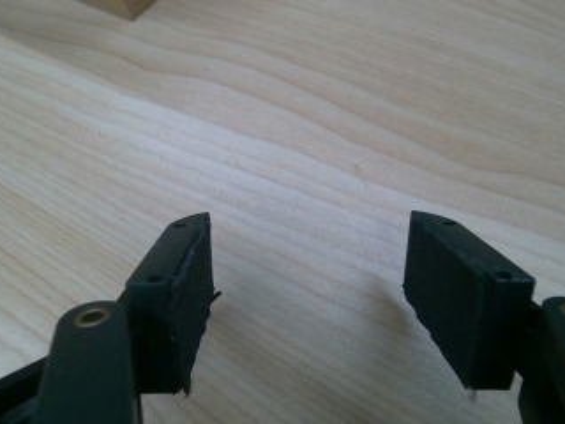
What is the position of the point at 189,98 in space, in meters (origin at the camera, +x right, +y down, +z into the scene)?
(-0.037, -0.045, 0.151)

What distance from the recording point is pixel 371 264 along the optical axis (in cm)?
12.0

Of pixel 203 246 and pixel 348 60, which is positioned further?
pixel 348 60

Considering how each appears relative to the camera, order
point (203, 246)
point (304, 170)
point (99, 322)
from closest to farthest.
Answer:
1. point (99, 322)
2. point (203, 246)
3. point (304, 170)

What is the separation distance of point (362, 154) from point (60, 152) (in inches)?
4.31

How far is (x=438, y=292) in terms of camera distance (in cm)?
8.0

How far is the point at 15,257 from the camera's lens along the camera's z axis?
11.8 centimetres

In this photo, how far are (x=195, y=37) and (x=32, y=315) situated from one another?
4.97 inches

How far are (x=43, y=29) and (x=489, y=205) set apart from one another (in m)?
0.20

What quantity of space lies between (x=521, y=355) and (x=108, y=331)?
7.0 cm

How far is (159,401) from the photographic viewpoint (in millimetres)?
100

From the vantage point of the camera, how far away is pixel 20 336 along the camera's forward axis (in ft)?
0.35

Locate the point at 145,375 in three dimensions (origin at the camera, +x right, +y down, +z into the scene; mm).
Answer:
(-24, 29, 68)

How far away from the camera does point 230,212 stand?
0.417ft

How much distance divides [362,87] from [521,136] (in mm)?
63

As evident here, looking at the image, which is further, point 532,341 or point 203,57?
point 203,57

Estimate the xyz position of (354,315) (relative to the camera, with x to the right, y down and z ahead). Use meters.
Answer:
(0.021, 0.030, 0.112)

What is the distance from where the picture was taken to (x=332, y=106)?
0.493 ft

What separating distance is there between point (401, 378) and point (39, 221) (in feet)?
0.40

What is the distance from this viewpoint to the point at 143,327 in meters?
0.07

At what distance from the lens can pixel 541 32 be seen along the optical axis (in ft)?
0.57

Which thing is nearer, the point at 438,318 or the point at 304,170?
the point at 438,318

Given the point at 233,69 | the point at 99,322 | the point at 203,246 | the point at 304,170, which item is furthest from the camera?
the point at 233,69
